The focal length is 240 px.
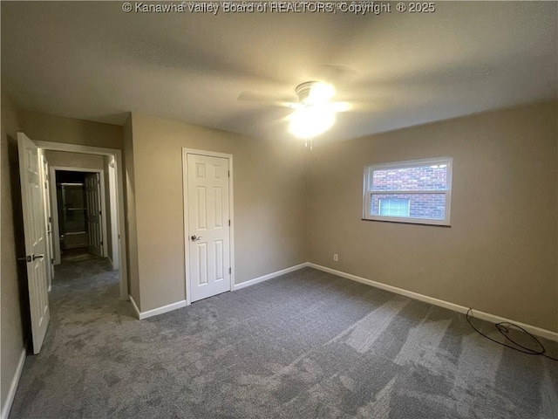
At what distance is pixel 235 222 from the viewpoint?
363 cm

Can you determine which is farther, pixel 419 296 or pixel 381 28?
pixel 419 296

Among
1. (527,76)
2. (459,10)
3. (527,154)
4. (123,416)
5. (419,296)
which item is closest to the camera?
(459,10)

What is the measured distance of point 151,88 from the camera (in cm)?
205

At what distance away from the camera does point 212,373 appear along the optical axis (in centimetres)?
193

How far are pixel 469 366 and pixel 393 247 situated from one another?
66.3 inches

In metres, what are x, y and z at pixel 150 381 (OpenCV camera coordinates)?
(-1.00, 1.34, 1.84)

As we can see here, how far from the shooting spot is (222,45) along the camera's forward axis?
4.83 ft

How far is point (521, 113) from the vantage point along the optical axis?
2.48 meters

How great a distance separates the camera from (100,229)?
215 inches

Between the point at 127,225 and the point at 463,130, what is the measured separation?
438 centimetres

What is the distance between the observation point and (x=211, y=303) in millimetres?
3184

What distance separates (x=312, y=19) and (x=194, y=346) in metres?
2.73

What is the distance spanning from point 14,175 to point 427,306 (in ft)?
15.8

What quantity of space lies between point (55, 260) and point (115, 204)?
178 centimetres

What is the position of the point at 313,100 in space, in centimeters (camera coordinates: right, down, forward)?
(30, -94, 204)

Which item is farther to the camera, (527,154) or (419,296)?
(419,296)

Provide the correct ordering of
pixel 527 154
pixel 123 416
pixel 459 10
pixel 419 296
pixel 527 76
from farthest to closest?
pixel 419 296
pixel 527 154
pixel 527 76
pixel 123 416
pixel 459 10

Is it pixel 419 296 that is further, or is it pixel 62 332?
pixel 419 296

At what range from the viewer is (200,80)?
1919mm

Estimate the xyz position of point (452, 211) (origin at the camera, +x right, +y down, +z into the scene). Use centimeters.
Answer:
(217, 3, 296)

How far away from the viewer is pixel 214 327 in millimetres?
2598

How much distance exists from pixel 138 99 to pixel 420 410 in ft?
11.3
